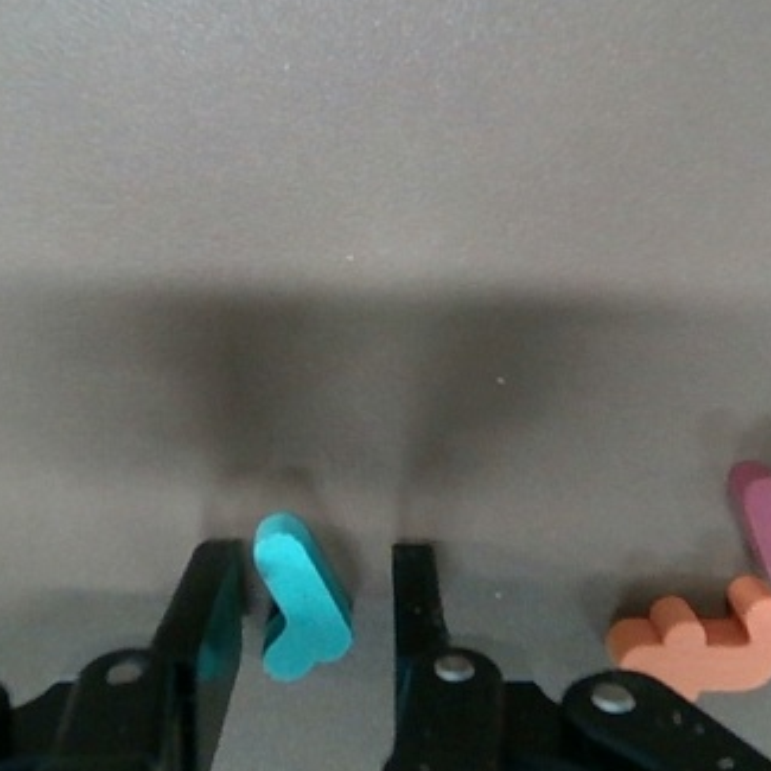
(1) How far away from the fingertips is the teal letter in mm?
Solution: about 13 mm
